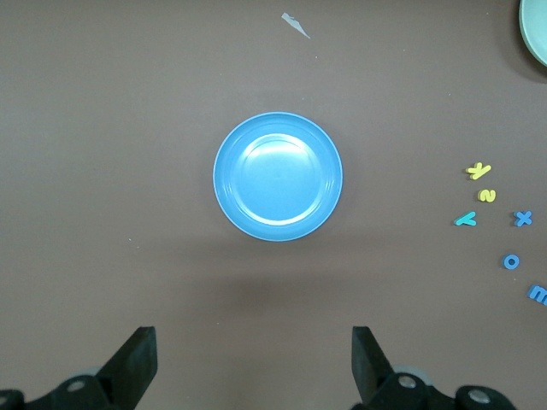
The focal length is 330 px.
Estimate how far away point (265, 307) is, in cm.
55.6
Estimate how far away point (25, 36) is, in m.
0.501
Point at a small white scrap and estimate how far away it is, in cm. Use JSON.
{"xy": [289, 19], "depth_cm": 50.1}
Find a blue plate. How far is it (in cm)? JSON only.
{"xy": [278, 164], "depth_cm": 52.0}
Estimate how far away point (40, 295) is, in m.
0.551
